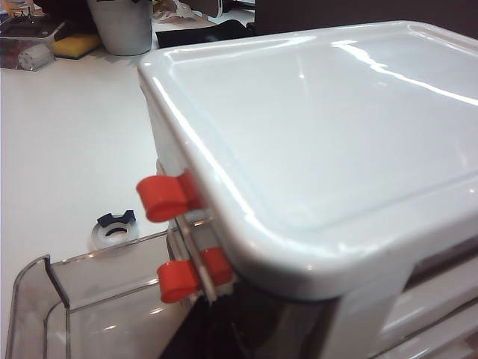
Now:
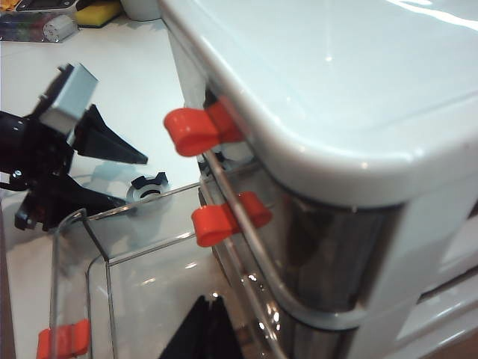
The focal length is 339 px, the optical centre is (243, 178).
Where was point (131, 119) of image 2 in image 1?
[102, 154]
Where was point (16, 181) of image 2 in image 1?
out of view
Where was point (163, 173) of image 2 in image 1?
[132, 211]
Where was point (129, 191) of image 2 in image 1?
[95, 227]
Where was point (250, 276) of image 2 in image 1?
hidden
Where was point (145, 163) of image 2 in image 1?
[113, 198]
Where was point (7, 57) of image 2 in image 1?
out of view
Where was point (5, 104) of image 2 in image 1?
out of view
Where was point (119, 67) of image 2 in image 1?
[94, 100]
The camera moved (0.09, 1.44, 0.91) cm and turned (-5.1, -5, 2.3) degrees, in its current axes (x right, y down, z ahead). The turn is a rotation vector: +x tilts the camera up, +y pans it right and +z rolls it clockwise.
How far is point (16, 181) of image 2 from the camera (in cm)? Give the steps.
In image 1: out of view, so can't triangulate
Depth ≈ 31.5 cm
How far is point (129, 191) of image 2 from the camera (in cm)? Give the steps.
In image 1: (95, 227)
Lens distortion: small
Corrected for the turn = (95, 227) rotated by (5.1, 5, -2.3) degrees = (132, 200)
Shift in y = 200 - 191 = 9 px, too small to triangulate
Depth ≈ 39.8 cm
